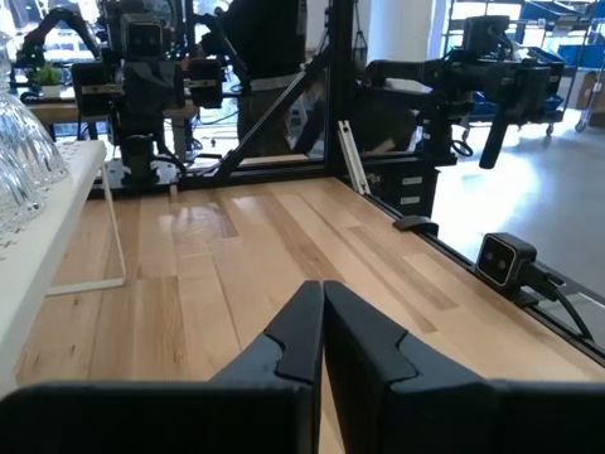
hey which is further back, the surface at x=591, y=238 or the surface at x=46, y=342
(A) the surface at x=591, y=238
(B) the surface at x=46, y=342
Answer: A
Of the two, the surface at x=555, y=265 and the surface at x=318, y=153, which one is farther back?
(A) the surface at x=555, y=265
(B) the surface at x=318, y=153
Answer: A
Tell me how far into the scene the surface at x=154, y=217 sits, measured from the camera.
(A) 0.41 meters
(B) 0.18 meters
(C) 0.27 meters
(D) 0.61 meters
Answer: D
